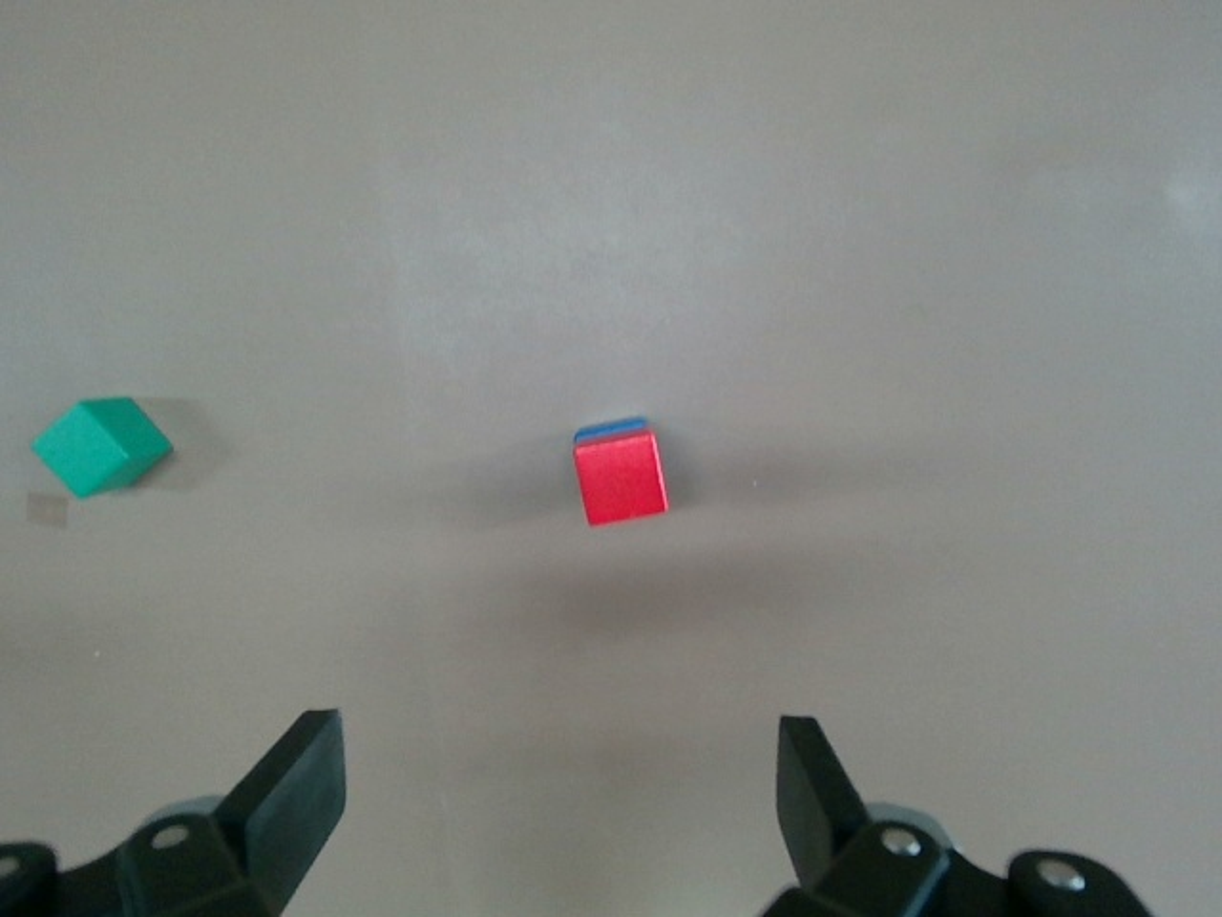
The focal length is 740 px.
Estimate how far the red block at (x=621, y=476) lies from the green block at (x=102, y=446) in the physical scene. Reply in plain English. Somewhere around 35.4 centimeters.
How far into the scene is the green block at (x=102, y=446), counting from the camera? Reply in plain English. About 49.4 centimeters from the camera.
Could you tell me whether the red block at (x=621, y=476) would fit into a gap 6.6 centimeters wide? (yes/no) Yes
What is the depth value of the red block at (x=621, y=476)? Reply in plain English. The depth is 44.7 centimeters.
